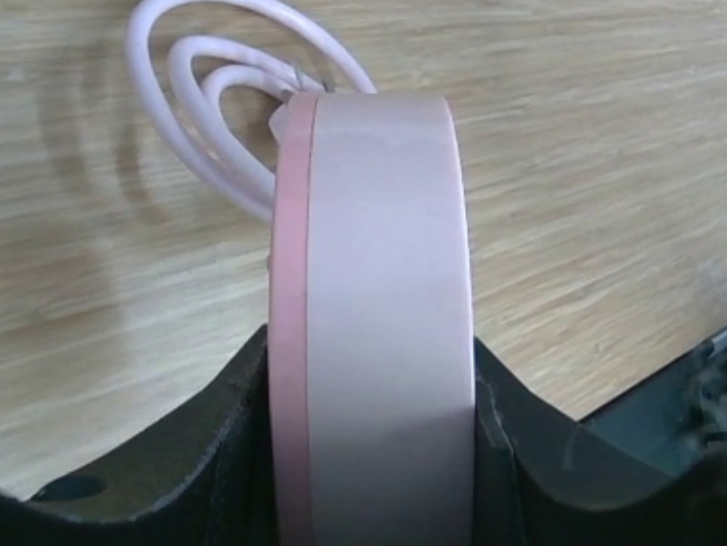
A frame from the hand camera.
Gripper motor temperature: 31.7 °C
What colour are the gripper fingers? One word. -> Black
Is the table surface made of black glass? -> No, it has a light wood grain.
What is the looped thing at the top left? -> It is a pale, coiled cable.
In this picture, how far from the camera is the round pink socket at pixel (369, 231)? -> 10.3 centimeters
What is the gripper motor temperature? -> 31.7 °C
